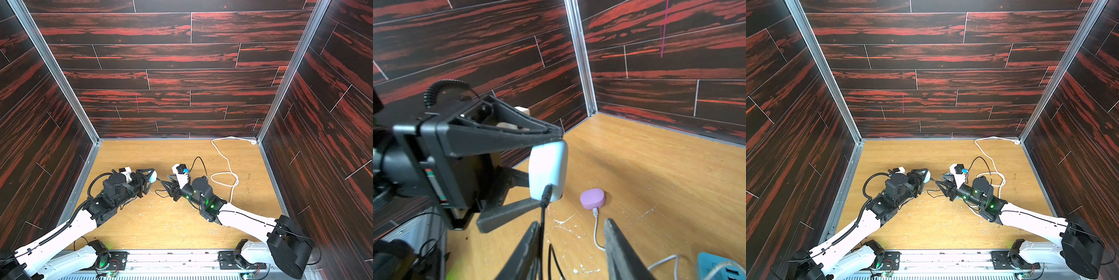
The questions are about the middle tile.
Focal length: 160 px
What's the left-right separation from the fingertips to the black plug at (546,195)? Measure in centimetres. About 1.7 centimetres to the left, I think.
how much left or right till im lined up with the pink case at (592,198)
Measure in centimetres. Probably 5.6 centimetres to the right.
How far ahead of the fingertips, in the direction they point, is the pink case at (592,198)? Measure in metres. Something like 0.212 metres.
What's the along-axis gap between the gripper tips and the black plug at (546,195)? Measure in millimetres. 23 millimetres from the fingertips.
